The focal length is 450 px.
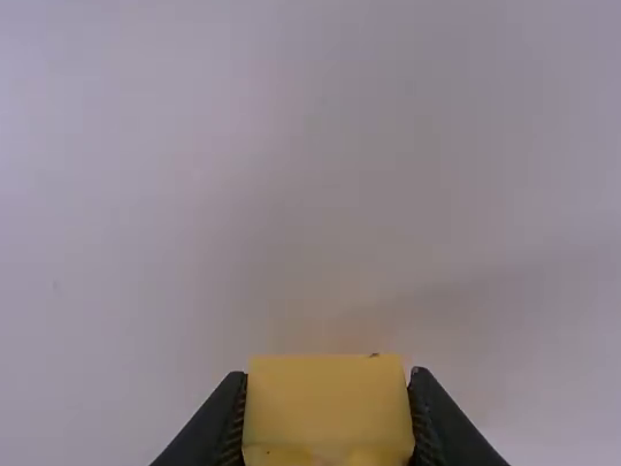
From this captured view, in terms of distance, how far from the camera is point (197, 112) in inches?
4.01

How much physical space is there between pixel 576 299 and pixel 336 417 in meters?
0.074

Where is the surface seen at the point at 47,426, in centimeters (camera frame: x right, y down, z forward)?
(-7.8, 5.7, 13.5)

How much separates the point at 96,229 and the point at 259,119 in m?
0.050

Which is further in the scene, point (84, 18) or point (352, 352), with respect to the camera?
point (352, 352)

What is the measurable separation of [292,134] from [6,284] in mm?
85

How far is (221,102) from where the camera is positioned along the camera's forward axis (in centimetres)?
10.1

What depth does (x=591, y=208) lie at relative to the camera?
10.5 centimetres

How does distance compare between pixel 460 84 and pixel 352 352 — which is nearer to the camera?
pixel 460 84

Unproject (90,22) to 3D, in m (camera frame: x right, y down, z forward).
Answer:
(-0.047, -0.045, 0.097)

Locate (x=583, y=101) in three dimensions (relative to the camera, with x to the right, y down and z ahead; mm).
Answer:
(60, -29, 97)

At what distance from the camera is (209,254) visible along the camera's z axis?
114 millimetres

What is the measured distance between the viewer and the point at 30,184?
10.9cm

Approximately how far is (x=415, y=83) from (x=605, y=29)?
0.134 feet

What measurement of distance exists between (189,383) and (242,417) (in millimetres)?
50

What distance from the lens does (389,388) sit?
84 millimetres

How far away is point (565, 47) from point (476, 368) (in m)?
0.082

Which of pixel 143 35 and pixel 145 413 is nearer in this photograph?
pixel 143 35

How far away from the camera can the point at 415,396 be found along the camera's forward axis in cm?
8.0

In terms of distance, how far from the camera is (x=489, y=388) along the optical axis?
0.405ft

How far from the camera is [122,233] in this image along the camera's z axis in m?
0.113
